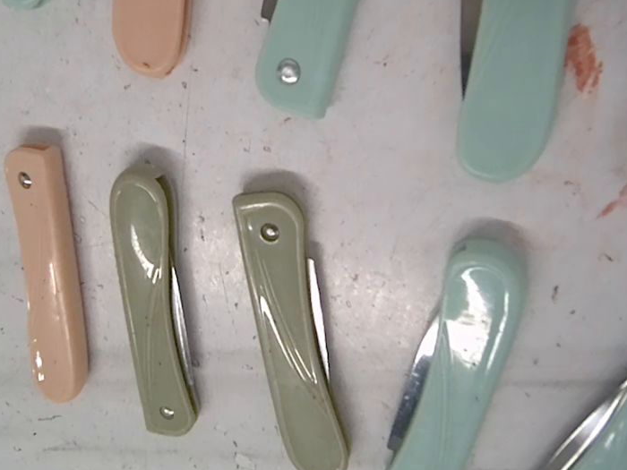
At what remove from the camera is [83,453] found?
0.851 feet

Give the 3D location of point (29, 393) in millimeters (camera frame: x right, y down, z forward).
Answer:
(-124, 64, 254)

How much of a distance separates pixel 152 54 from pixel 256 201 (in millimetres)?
51

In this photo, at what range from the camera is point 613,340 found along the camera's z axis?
181mm

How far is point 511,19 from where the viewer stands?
0.475 ft

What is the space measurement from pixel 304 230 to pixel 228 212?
28mm

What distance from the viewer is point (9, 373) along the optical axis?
0.253m

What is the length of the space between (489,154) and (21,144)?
0.157 metres

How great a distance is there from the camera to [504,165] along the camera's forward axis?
0.522 ft

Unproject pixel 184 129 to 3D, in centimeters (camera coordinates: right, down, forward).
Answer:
(-4.2, -3.2, 18.8)

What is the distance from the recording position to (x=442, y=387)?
19.1cm

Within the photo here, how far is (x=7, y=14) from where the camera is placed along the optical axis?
187 mm

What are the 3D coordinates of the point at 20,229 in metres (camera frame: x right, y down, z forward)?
(-0.106, -0.002, 0.208)

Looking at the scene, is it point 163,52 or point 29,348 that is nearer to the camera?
point 163,52

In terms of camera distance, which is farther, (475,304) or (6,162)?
(6,162)

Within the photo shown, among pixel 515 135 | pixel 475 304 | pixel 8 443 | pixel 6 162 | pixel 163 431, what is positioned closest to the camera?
pixel 515 135

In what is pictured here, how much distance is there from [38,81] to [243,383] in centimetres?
12.2

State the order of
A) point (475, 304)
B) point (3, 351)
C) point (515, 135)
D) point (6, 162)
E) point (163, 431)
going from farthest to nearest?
point (3, 351) > point (163, 431) > point (6, 162) > point (475, 304) > point (515, 135)

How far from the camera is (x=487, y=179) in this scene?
0.162m

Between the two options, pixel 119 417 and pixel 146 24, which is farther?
pixel 119 417

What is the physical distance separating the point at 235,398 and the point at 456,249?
0.324 feet

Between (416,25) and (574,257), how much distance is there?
0.241ft

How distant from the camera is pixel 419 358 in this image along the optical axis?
195 mm
